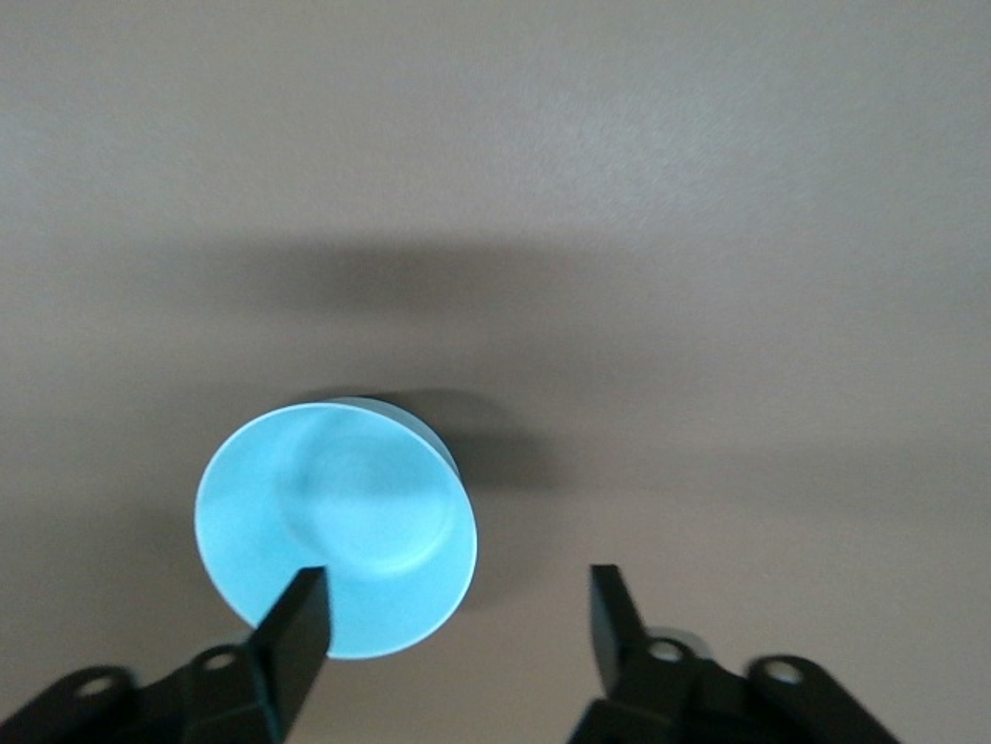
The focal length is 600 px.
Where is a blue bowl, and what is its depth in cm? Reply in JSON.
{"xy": [342, 484], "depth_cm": 29.0}
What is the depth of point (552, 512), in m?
0.292
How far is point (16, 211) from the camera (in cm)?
27.1
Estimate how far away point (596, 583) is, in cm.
14.5
